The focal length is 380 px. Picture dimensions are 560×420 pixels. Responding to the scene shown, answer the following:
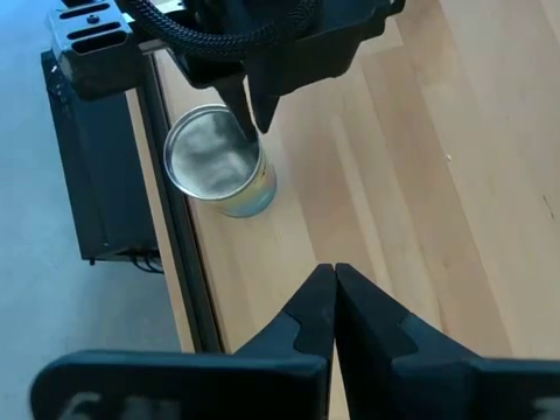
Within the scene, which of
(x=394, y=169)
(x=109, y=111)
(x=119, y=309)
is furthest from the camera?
(x=119, y=309)

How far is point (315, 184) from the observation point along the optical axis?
1.157 feet

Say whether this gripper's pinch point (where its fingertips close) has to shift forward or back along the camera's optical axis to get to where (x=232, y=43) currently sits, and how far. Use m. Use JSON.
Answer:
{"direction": "forward", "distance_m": 0.044}

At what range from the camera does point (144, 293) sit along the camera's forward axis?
118.1cm

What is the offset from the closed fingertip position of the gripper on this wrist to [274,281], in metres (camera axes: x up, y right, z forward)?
(-0.045, -0.019, 0.233)

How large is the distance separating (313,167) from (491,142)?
168mm

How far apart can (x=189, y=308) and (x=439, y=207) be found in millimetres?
241

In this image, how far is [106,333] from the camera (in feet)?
3.85

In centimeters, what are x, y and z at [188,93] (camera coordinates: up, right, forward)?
(11.6, -9.1, 38.0)

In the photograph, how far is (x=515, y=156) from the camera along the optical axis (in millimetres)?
338

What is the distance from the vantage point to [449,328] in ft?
1.05

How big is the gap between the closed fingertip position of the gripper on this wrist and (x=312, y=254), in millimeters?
235

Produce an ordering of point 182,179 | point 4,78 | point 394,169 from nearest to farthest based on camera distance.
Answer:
1. point 182,179
2. point 394,169
3. point 4,78

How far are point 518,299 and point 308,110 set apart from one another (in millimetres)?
256

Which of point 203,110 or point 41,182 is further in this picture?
point 41,182

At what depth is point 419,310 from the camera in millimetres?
325

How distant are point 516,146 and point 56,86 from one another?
33.32 inches

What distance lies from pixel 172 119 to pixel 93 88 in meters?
0.20

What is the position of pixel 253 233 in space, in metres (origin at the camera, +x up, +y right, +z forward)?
(-0.022, -0.024, 0.351)

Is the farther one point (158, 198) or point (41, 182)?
point (41, 182)

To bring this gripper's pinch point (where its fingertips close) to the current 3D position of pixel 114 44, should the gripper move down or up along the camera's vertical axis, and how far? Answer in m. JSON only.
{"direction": "up", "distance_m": 0.094}

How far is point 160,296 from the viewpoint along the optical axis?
3.846ft

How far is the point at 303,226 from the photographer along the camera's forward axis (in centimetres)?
34.7

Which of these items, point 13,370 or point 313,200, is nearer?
point 313,200

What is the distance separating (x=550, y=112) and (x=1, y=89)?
5.325 feet

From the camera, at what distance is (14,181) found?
4.234ft

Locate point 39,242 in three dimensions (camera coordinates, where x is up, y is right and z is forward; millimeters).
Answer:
(-104, -778, 1246)
